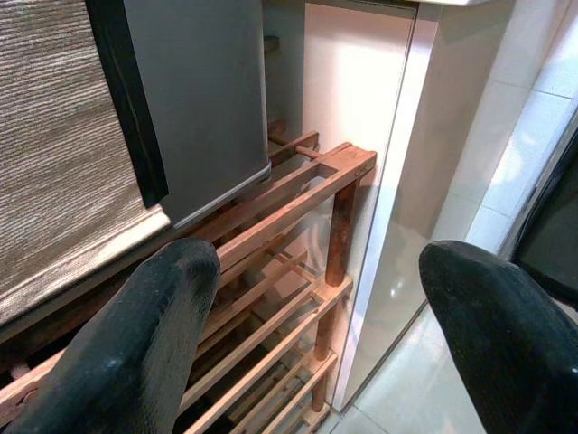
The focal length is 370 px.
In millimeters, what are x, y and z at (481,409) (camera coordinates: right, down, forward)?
(39, 39, 75)

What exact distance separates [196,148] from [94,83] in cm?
7.7

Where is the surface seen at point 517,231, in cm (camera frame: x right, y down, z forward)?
(61.8, 4.2, 100.5)

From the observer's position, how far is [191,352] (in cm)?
8.7

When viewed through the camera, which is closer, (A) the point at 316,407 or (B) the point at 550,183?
(A) the point at 316,407

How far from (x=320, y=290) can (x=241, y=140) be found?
1.006 ft

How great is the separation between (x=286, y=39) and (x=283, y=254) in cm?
29.9

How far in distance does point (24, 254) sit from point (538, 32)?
68.3 cm

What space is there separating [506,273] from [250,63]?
0.215m

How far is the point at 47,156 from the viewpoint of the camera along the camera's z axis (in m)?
0.162

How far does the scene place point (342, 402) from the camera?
77.6 cm

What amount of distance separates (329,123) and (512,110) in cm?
45.6

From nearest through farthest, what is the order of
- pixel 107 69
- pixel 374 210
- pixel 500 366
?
1. pixel 500 366
2. pixel 107 69
3. pixel 374 210

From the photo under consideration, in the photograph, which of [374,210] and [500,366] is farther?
[374,210]

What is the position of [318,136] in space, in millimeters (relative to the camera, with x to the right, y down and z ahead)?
(32, -96, 444)

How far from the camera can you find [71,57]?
0.501 feet

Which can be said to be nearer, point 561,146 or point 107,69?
point 107,69

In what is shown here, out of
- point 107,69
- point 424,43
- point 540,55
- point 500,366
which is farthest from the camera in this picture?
point 540,55

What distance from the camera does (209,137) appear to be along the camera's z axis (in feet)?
0.787

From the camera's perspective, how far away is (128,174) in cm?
19.9

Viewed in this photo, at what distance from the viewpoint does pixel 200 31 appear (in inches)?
7.91

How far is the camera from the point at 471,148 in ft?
1.874

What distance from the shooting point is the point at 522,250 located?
1.097 meters
